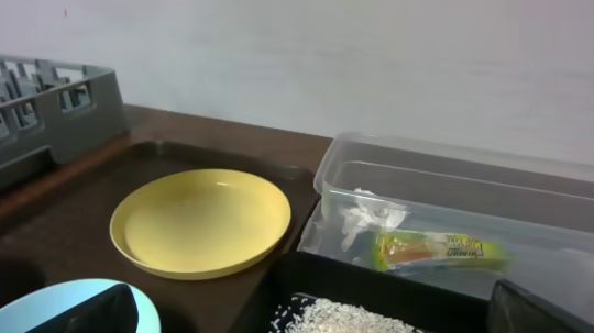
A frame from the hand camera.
Does reaching the light blue bowl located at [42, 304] mean moving the hand left or right?
=> left
How far off is the light blue bowl from whoever took this picture? [cm]
=> 24 cm
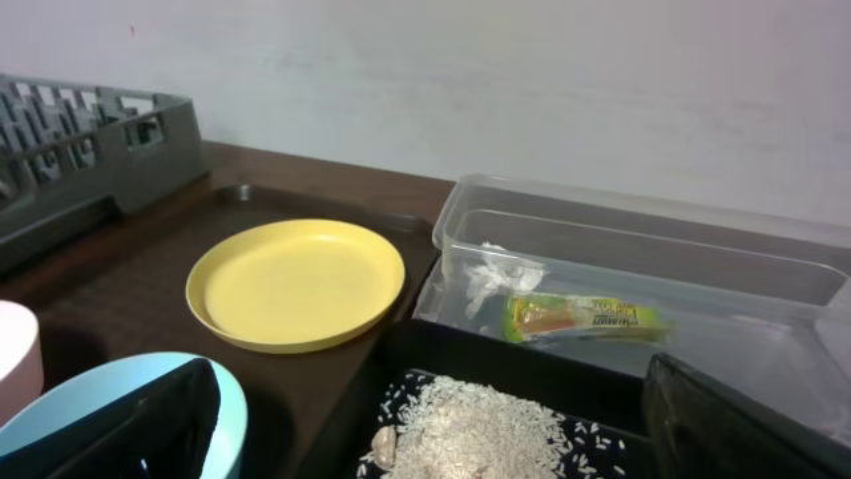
Does reaching the light blue bowl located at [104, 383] mean moving the hand left or right?
=> left
How far off is the small white cup from whoever took this picture? [cm]
=> 26 cm
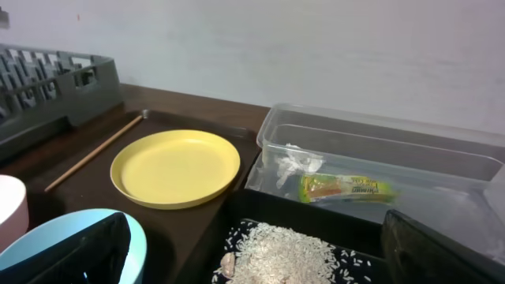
Does reaching the light blue bowl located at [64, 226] mean moving the hand left or right?
=> left
How far off is the light blue bowl from whoever took this picture? [cm]
=> 24 cm
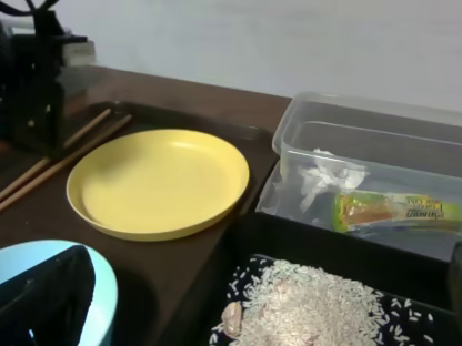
Does reaching the light blue bowl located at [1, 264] mean moving the hand left or right?
=> left
How far off is the light blue bowl from whoever took this picture? [cm]
=> 24 cm
